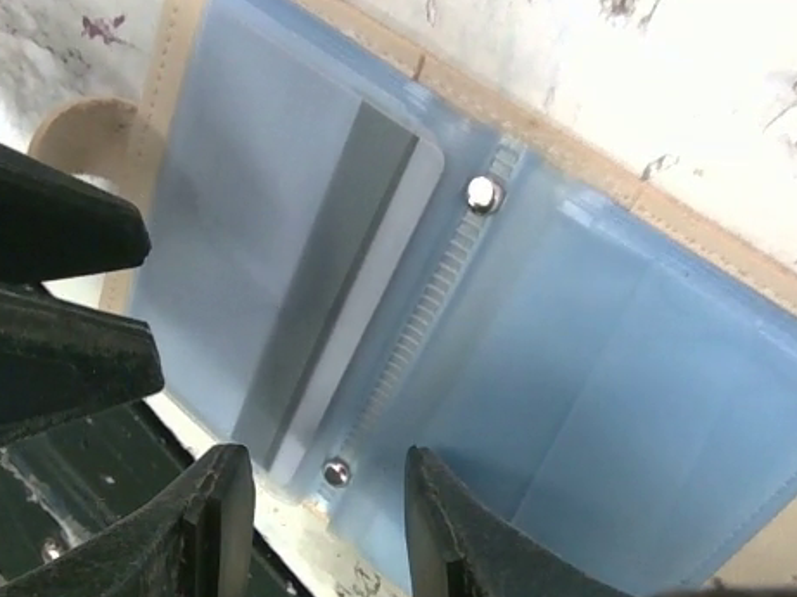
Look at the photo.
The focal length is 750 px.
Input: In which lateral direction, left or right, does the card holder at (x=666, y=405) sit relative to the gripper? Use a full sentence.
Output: Measured against the claw, the card holder at (x=666, y=405) lies right.
